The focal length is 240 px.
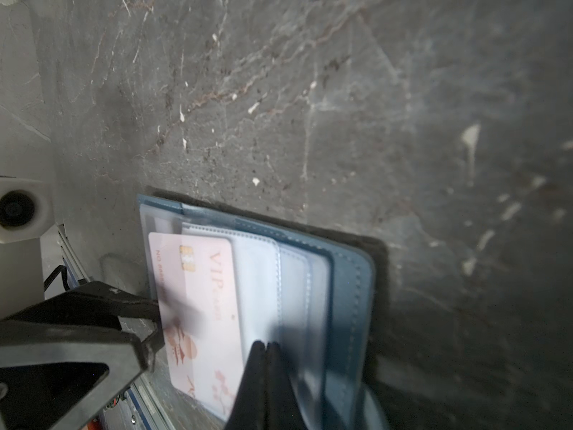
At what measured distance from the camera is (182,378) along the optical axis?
0.431ft

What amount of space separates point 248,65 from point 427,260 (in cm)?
8.5

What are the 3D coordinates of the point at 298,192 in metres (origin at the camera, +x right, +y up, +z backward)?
(0.004, 0.007, -0.085)

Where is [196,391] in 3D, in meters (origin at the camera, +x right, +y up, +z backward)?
(-0.049, -0.089, -0.126)

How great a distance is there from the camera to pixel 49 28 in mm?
269

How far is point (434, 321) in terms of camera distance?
65 mm

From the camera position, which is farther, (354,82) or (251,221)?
(251,221)

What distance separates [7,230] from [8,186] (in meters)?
0.022

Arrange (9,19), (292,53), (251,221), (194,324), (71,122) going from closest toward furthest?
(292,53) < (251,221) < (194,324) < (71,122) < (9,19)

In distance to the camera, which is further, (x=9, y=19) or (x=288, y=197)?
(x=9, y=19)

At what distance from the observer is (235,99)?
0.316 feet

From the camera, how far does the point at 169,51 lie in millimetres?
119

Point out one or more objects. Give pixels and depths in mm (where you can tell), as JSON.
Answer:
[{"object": "open blue card holder", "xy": [350, 290], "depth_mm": 72}, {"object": "clear sleeves", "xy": [260, 283]}, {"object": "pink credit card", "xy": [198, 297], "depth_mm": 114}]

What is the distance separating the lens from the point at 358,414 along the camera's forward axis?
0.253 feet

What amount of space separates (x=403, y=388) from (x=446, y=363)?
1.6cm

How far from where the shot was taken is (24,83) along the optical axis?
1.338 ft

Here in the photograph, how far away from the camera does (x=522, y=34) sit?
49 millimetres

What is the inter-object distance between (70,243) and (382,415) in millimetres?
552
